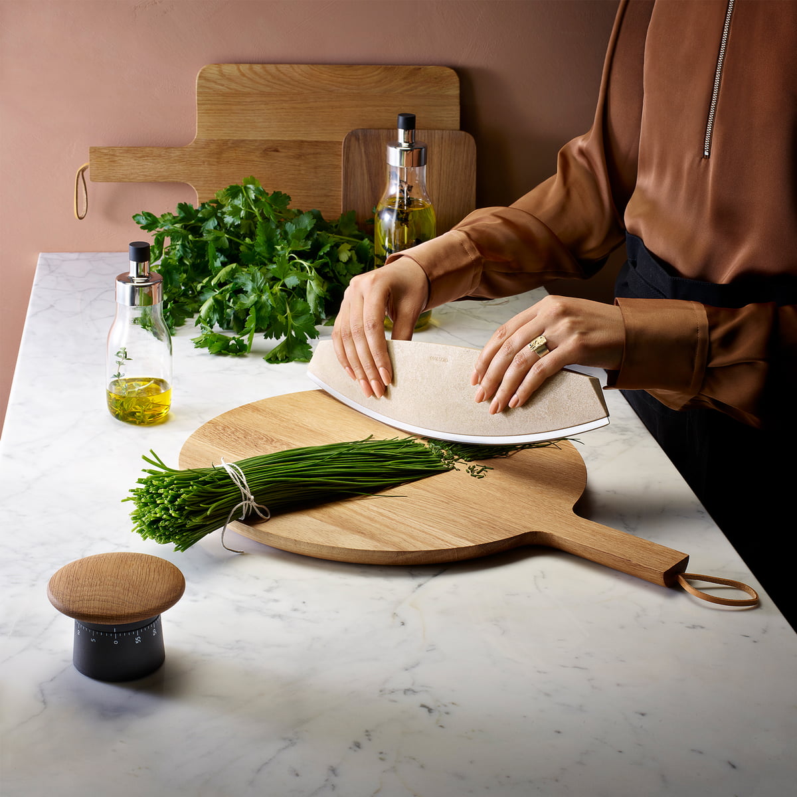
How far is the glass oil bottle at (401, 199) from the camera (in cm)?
158.3
